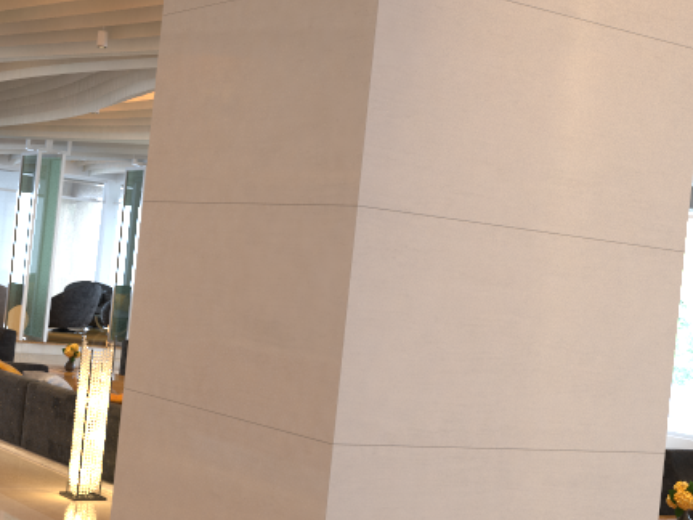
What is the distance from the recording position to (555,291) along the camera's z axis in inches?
162

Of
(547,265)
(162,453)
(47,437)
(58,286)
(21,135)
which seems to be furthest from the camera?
(58,286)

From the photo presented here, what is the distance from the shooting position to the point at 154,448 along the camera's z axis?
4.51m

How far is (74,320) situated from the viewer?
2761 centimetres

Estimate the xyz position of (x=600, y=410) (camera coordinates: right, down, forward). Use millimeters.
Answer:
(757, 447, 4246)

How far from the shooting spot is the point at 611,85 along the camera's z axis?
4.21 m

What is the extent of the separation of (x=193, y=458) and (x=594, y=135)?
1.54 meters

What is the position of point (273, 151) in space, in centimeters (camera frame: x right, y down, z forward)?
(-21, -31, 408)

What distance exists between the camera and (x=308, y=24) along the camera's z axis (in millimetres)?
3992

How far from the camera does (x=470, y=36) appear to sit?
3905 millimetres

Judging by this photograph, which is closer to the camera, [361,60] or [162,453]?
[361,60]

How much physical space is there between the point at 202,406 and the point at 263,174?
0.74 metres

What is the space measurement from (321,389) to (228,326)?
537 millimetres

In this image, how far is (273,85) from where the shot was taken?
4.12 m

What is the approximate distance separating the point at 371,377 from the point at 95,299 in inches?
974

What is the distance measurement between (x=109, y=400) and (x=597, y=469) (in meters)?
6.18

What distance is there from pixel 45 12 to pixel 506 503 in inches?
375

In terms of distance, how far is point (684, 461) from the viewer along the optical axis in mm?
11810

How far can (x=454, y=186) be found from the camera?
3896 mm

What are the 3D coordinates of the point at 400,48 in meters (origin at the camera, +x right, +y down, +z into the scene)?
(0.14, -0.56, 3.77)

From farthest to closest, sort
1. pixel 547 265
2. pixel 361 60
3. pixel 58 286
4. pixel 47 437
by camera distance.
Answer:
pixel 58 286 > pixel 47 437 > pixel 547 265 > pixel 361 60

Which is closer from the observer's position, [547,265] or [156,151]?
[547,265]

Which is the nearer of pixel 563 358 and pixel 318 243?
pixel 318 243
